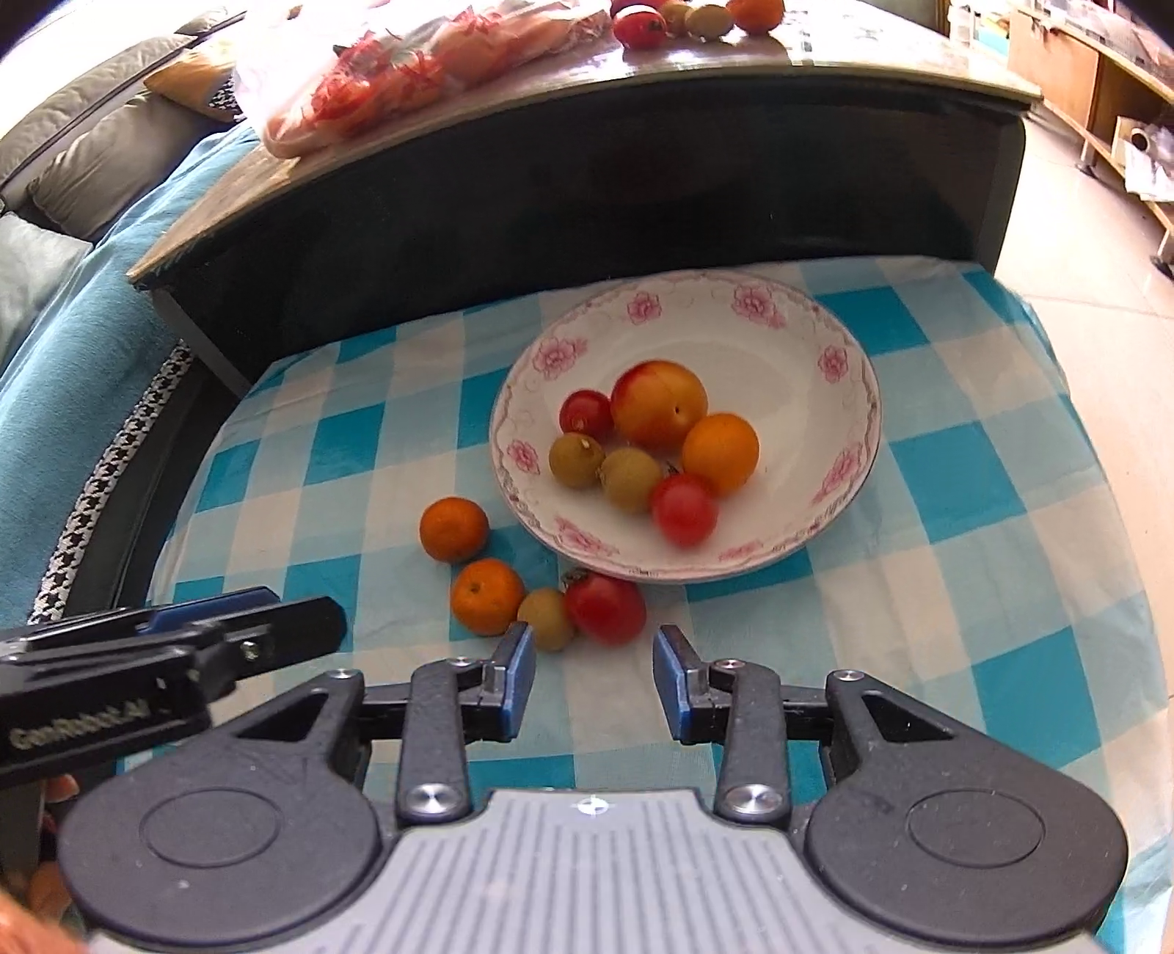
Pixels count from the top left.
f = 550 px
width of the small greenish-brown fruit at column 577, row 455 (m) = 0.024
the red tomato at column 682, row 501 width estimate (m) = 0.025
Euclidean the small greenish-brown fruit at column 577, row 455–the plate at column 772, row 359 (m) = 0.116
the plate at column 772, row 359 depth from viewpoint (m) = 0.266
